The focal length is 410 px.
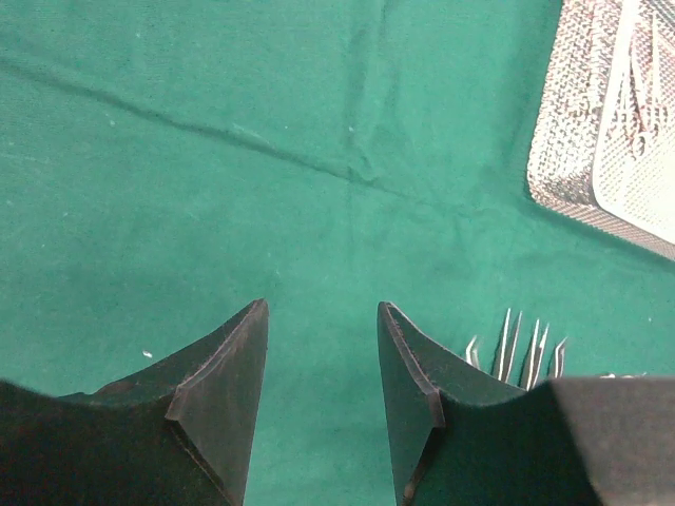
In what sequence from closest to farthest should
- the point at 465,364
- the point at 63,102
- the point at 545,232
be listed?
the point at 465,364, the point at 63,102, the point at 545,232

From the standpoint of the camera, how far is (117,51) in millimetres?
210

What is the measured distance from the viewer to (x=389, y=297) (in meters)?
0.313

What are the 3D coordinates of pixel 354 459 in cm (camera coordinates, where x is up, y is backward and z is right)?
(-15.5, -31.6, 1.1)

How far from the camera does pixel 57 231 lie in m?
0.207

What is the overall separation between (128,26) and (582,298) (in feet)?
1.503

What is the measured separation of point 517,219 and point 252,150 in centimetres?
24.6

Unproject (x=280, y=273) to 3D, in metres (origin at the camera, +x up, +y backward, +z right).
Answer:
(-0.010, -0.268, -0.040)

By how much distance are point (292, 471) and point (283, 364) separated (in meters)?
0.082

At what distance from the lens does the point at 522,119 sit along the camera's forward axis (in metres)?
0.359

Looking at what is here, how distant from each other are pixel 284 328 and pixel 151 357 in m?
0.082

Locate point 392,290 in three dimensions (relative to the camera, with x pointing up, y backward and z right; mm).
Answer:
(-24, -313, 39)

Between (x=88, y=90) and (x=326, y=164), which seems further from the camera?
(x=326, y=164)

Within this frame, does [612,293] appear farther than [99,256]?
Yes

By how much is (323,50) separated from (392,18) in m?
0.062

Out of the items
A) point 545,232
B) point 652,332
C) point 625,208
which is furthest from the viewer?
point 652,332

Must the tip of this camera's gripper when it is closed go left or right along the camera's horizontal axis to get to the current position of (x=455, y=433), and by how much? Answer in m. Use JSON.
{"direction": "right", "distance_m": 0.021}

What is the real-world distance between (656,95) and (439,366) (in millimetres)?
529

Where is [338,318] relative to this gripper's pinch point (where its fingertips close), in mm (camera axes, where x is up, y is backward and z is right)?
(-24, -144, 5)

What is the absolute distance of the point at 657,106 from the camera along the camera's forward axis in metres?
0.454

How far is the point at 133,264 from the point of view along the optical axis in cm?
22.6

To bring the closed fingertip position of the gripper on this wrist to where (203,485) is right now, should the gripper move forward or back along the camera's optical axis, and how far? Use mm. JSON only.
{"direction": "back", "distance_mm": 69}

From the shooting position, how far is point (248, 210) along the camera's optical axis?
25.3 centimetres

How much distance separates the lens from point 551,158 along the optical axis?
1.130 feet

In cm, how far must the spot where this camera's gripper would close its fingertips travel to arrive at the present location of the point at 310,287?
13.2

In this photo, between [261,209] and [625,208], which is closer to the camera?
[261,209]

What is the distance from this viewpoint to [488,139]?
0.342 meters
